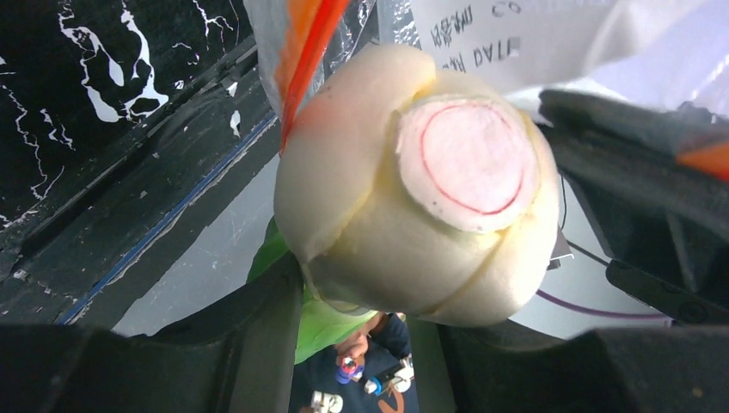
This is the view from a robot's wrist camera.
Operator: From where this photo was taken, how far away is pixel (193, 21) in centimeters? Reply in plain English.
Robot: 20.5 centimeters or so.
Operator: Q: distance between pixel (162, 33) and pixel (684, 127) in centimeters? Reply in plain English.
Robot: 21.9 centimeters
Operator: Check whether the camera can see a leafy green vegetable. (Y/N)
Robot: Y
